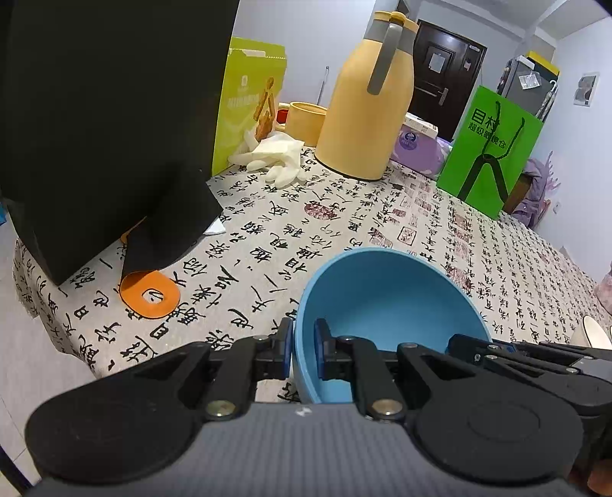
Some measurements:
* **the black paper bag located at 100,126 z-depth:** 17 cm.
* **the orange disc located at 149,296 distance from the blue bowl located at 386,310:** 19 cm.
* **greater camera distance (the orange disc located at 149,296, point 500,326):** Point 500,326.
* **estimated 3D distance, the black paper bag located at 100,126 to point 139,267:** 13 cm.
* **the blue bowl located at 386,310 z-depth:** 21 cm.
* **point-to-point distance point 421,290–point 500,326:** 19 cm.
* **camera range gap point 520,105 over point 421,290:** 180 cm.
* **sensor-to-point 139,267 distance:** 22 cm.
